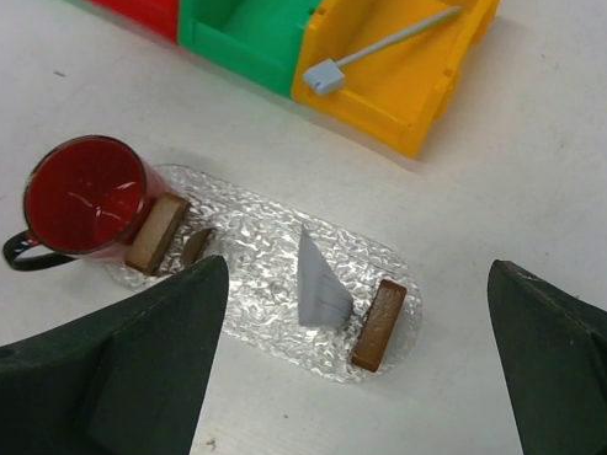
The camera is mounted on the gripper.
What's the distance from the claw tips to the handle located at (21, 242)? That's about 303 millimeters.
